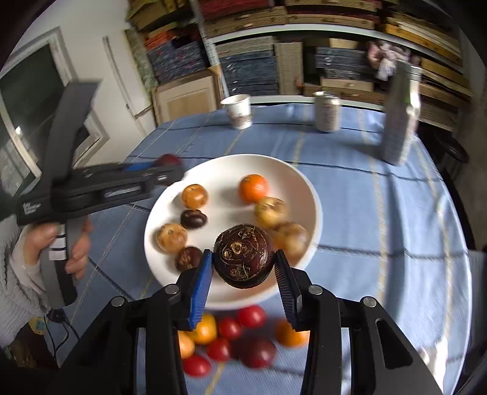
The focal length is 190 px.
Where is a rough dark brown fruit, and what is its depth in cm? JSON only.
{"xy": [242, 255], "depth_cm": 11.3}
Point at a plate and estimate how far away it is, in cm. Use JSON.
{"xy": [310, 194], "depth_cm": 24.3}
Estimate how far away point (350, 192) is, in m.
0.270
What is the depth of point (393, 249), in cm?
19.2
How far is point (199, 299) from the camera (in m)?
0.078
